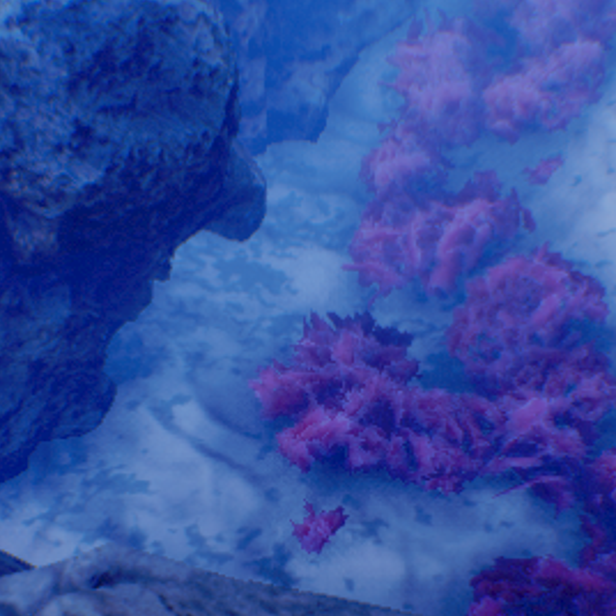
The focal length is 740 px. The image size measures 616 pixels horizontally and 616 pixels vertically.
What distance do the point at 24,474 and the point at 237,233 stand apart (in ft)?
11.3

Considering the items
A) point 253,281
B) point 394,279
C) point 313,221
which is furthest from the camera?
point 313,221

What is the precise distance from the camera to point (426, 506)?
6.04 metres

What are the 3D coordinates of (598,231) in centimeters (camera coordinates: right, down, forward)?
(308, -72, 808)

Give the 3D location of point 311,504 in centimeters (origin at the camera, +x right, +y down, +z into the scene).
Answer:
(3, 173, 615)

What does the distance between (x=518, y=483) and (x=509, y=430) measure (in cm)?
62

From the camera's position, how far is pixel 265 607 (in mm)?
3510

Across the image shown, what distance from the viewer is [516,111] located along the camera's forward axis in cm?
907

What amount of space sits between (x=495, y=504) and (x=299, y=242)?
15.9 ft

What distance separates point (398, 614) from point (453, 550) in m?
2.17

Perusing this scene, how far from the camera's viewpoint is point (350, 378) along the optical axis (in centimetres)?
684

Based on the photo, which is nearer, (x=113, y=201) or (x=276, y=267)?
(x=113, y=201)

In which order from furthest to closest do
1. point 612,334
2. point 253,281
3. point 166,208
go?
1. point 253,281
2. point 612,334
3. point 166,208

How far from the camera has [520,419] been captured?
6368 millimetres

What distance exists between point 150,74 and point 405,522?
400 centimetres

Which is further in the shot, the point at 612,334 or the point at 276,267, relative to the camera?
the point at 276,267

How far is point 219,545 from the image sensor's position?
19.3 ft

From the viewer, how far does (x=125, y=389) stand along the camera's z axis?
7736 millimetres

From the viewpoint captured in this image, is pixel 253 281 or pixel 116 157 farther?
pixel 253 281

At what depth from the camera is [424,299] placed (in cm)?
851

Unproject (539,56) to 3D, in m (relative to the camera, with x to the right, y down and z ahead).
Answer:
(2.70, -2.79, 9.33)

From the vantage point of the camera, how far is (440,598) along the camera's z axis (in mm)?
5184

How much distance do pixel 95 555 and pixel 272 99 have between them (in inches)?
307
